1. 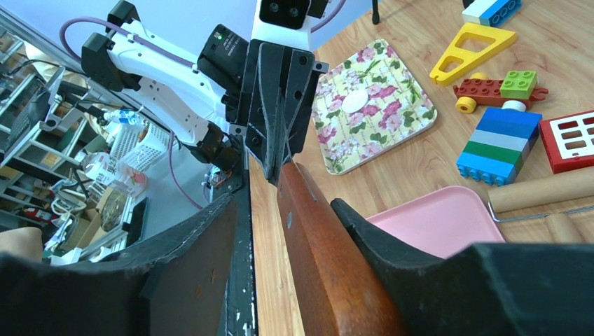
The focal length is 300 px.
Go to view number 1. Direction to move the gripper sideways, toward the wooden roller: right.
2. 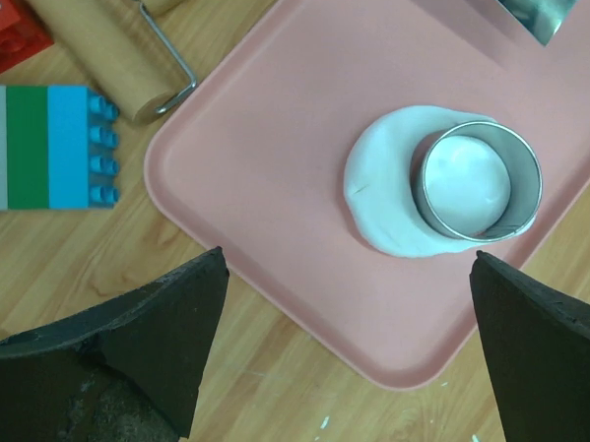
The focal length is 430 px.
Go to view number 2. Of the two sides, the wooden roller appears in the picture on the left.
